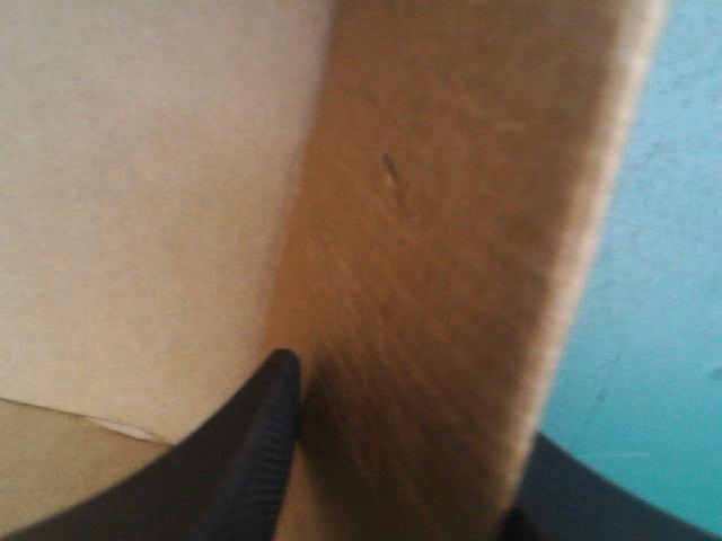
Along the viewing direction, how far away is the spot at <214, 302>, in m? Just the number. 0.186
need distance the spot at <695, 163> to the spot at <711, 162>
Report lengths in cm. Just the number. 0.5
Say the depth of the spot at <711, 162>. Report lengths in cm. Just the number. 16.8
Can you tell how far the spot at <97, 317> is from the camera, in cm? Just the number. 19.0
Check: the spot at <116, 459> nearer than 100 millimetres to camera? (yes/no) no
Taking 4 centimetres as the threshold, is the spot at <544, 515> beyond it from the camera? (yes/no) yes
